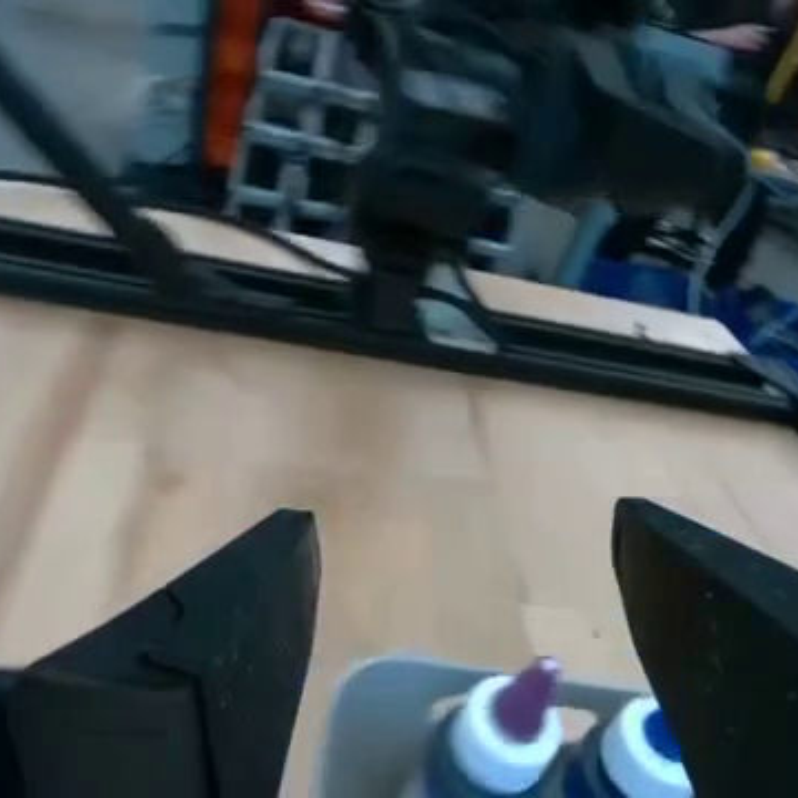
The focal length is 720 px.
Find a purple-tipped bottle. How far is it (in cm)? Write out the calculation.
Position in the image: (497, 739)
Opposite edges: (437, 728), (561, 728)
Apparent size = 561 - 437 = 124 px
Physical size: about 3.5 cm
Distance from the camera = focal length * physical size / apparent size = 720 * 3.5 / 124 = 20.3 cm
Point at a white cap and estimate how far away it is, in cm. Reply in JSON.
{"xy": [641, 754], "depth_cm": 20.1}
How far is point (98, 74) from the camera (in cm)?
343.3
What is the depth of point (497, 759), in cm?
19.0
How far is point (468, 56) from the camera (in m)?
0.287
